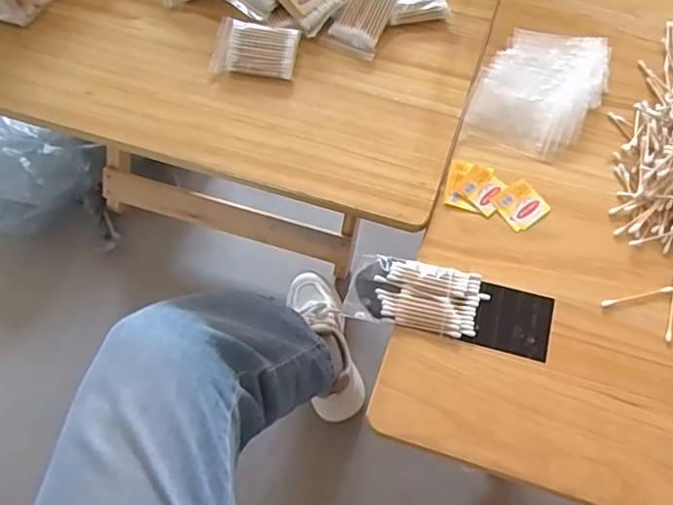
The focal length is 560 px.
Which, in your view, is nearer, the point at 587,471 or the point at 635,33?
the point at 587,471

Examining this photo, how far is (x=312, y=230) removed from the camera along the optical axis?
3.359 ft

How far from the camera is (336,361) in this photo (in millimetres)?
887

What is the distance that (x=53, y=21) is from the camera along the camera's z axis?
0.685 meters

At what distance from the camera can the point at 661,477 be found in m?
0.435

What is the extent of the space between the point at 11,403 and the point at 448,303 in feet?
3.066

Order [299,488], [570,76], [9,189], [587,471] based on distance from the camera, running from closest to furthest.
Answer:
[587,471] → [570,76] → [299,488] → [9,189]

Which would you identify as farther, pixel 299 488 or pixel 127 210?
pixel 127 210

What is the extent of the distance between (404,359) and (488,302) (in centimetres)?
9.3

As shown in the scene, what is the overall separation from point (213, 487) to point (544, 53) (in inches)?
21.44

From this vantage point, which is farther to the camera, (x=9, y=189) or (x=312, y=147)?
(x=9, y=189)

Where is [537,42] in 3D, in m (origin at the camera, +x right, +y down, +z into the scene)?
(0.230, -0.240, 0.604)

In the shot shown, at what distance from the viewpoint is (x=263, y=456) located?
3.078 ft

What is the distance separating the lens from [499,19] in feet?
2.056

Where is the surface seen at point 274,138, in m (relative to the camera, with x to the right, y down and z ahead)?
(-0.063, -0.119, 0.584)

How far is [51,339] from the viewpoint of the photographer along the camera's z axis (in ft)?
3.682

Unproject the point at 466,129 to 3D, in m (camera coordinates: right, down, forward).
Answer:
(0.139, -0.131, 0.576)

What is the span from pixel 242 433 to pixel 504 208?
34.3 cm

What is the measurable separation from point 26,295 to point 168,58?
26.07 inches

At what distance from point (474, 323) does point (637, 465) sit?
171 mm

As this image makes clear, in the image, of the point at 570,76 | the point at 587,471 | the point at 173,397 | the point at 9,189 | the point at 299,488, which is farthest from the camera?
the point at 9,189

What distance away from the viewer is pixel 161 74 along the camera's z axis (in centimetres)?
62.9

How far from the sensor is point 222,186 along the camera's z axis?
1.181 metres
